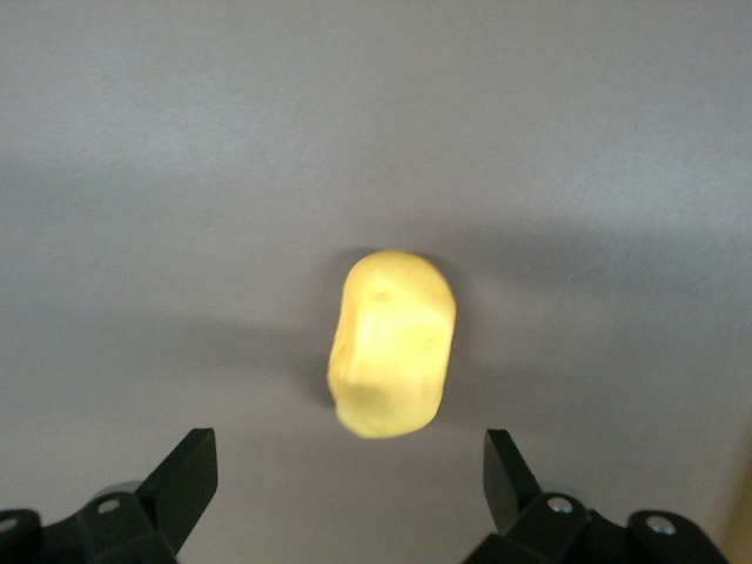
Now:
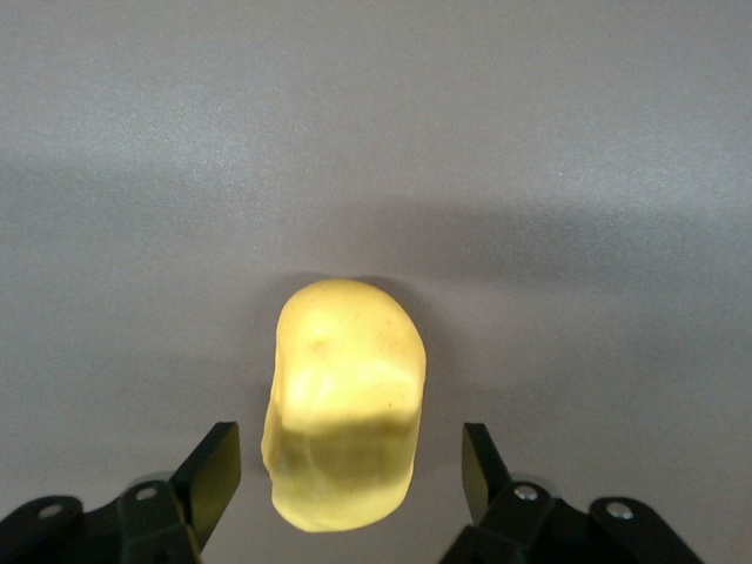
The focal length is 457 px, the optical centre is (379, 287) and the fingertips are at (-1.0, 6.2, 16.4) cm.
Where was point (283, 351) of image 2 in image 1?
[353, 300]
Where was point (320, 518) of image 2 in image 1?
[375, 424]
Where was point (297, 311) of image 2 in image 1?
[366, 273]
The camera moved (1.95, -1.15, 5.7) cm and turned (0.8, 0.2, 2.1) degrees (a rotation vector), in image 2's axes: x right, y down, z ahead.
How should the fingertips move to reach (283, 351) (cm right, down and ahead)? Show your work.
Match in image 1: (353, 300)
Lens distortion: small
Without the rotation = (353, 300) rotated by (-0.8, -0.2, -2.1) degrees = (352, 307)
Disparity in x = 352 - 283 = 69 px
Pixels from centre = 352 - 379 = -27 px
Depth = (focal length * move right - pixels from centre * move ahead) / disparity = (457 * 1.95 - (-27) * 5.7) / 69 = (891.15 - (-153.9)) / 69 = 1045.05 / 69 = 15.1 cm
Right of the camera = (x - centre x) * depth / focal length = (283 - 379) * 15.1 / 457 = -3.2 cm
Down from the camera = (y - centre y) * depth / focal length = (351 - 287) * 15.1 / 457 = 2.1 cm
From the fingertips = (right, down, depth) - fingertips = (-3.2, 2.1, 15.1) - (-1.0, 6.2, 16.4) = (-2.2, -4.1, -1.3) cm
If I closed now, would that point be between the fingertips? no
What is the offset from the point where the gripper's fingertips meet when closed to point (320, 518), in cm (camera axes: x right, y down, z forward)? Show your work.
Match in image 1: (375, 424)
Lens distortion: small
Without the rotation = (375, 424) rotated by (-0.8, -0.2, -2.1) degrees = (379, 431)
Disparity in y = 431 - 518 = -87 px
Pixels from centre = 431 - 287 = 144 px
Depth = (focal length * move down - pixels from centre * move ahead) / disparity = (457 * (-1.15) - 144 * 5.7) / (-87) = (-525.55 - 820.8) / (-87) = -1346.35 / (-87) = 15.5 cm
Right of the camera = (x - centre x) * depth / focal length = (320 - 379) * 15.5 / 457 = -2.0 cm
Down from the camera = (y - centre y) * depth / focal length = (518 - 287) * 15.5 / 457 = 7.8 cm
From the fingertips = (right, down, depth) - fingertips = (-2.0, 7.8, 15.5) - (-1.0, 6.2, 16.4) = (-1.0, 1.6, -0.9) cm
If I closed now, would that point be between the fingertips? maybe
